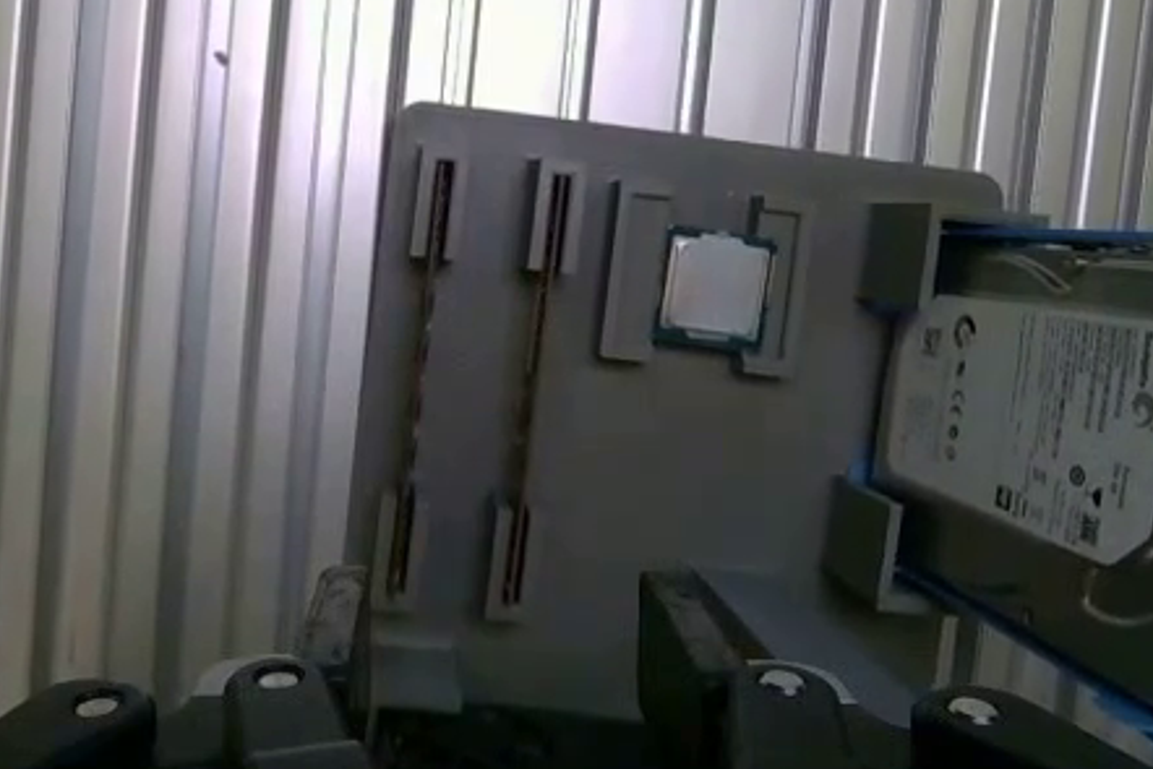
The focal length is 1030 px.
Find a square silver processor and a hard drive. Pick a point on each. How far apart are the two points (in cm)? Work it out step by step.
Square silver processor: at (718, 272), depth ≈ 32.7 cm
Hard drive: at (1070, 436), depth ≈ 25.5 cm
Offset in the image plane ≈ 8.0 cm
Depth offset = 32.7 - 25.5 = 7.2 cm
Total distance = sqrt(offset in the image plane^2 + depth offset^2) = sqrt(8.0^2 + 7.2^2) = 10.8 cm
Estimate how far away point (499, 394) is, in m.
0.337
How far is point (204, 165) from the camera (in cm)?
33.6
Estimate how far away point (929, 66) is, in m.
0.350
